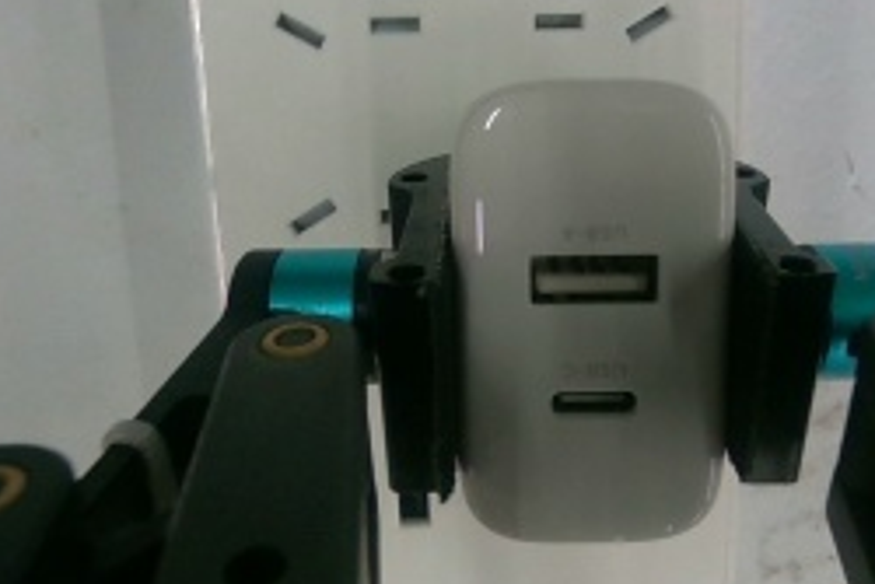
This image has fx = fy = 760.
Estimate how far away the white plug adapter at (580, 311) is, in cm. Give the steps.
True size ≈ 2.5 cm
Endpoints: (463, 311), (722, 311)
Apparent size = 722 - 463 = 259 px
Distance from the camera = focal length × true size / apparent size = 760 × 2.5 / 259 = 7.3 cm
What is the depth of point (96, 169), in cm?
14.5
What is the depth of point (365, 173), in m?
0.120
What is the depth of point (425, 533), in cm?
13.1
